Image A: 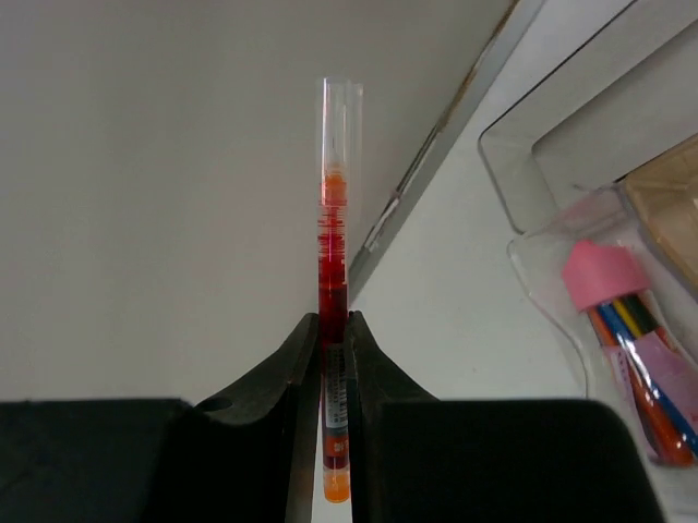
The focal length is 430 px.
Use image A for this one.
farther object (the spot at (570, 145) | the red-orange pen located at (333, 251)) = The spot at (570, 145).
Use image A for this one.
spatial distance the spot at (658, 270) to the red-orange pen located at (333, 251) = 218mm.
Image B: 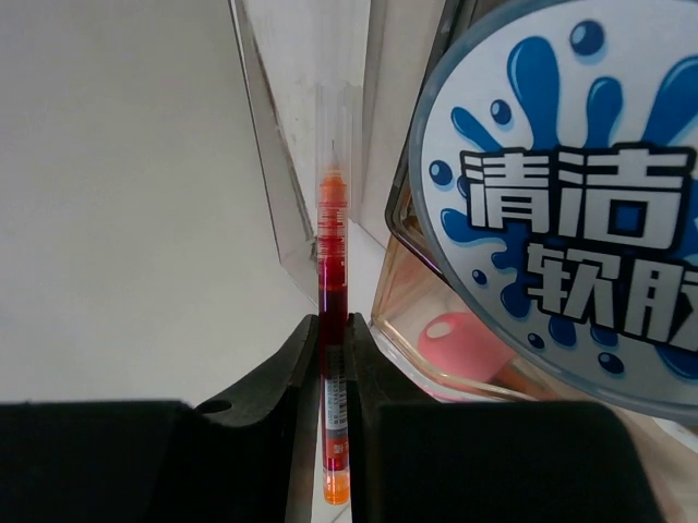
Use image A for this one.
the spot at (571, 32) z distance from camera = 298mm.
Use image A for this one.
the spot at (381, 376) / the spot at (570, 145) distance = 280mm.
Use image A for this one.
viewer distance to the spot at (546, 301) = 266mm.
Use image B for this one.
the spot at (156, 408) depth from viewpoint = 33mm.
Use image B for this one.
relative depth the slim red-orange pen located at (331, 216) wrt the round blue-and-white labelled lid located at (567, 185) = 70mm.
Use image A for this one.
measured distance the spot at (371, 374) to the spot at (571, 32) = 317mm.
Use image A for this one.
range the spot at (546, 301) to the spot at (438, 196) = 178mm.
